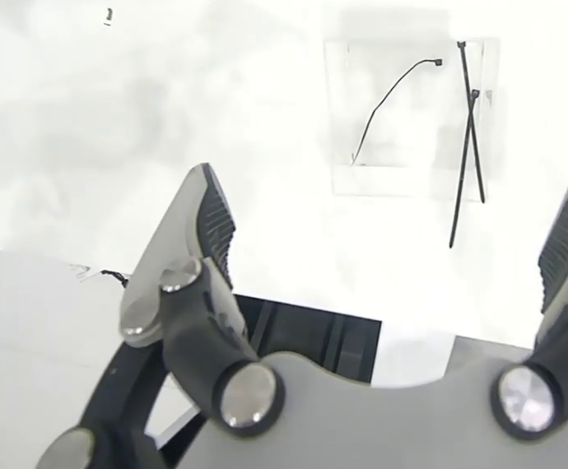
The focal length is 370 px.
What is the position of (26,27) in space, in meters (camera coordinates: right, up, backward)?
(-0.173, 0.148, -0.288)

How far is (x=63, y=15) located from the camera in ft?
0.894

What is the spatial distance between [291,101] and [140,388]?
0.193 m

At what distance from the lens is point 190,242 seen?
0.105m

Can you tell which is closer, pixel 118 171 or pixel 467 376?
pixel 467 376

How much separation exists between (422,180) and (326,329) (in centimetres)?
56.2

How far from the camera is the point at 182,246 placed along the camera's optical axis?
0.345 ft

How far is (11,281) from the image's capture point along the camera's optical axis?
161.4cm

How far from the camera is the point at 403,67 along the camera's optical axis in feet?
0.667

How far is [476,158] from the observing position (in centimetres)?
21.3

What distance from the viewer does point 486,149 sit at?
0.210m

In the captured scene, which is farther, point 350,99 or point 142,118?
point 142,118

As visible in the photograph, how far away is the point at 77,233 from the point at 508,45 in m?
0.366

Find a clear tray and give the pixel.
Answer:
(412, 176)

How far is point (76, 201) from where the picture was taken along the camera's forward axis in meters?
0.357

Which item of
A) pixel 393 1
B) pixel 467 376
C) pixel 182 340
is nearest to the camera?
pixel 467 376

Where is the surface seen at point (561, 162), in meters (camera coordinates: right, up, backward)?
(0.176, 0.041, -0.195)

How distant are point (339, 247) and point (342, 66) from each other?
0.452 ft
